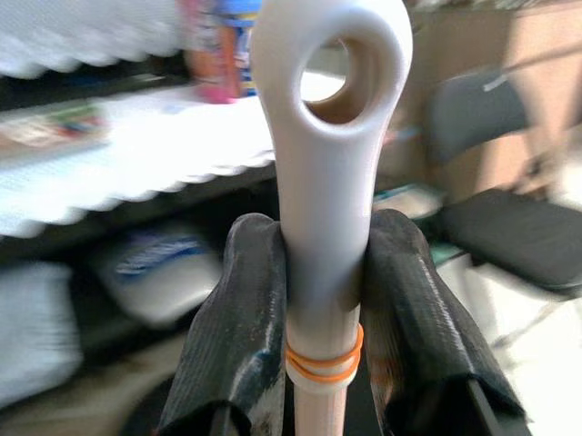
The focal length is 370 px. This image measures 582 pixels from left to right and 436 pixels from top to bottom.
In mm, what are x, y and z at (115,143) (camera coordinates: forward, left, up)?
(570, 275, 110)

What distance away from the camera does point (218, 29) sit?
625 millimetres

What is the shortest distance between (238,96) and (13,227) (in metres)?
0.434

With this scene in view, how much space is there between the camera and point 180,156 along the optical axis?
0.619 metres

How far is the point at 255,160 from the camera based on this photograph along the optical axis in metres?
0.691

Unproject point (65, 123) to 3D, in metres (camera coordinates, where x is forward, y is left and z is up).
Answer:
(0.626, 0.388, 0.153)

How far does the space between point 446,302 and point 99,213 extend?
0.622 metres

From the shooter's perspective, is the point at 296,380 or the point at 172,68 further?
the point at 172,68

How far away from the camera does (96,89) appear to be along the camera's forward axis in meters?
0.768

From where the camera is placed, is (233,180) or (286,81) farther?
(233,180)

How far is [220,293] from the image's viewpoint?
0.067m

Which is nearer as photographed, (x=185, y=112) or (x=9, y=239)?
(x=9, y=239)

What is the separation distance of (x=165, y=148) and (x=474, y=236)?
71.7cm

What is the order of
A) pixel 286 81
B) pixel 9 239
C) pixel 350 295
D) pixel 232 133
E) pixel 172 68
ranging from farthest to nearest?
pixel 172 68, pixel 232 133, pixel 9 239, pixel 350 295, pixel 286 81

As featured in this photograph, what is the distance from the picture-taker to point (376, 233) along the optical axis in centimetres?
8.6

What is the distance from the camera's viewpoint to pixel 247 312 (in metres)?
0.062

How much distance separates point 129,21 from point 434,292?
87.3 cm

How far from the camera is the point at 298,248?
3.22 inches

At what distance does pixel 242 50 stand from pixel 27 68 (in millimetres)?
404

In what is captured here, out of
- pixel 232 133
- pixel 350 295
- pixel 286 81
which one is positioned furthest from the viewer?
pixel 232 133

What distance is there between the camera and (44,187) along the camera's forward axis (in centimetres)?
53.3

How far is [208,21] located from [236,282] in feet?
2.188

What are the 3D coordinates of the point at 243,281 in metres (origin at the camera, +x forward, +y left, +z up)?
(0.068, 0.009, -0.012)
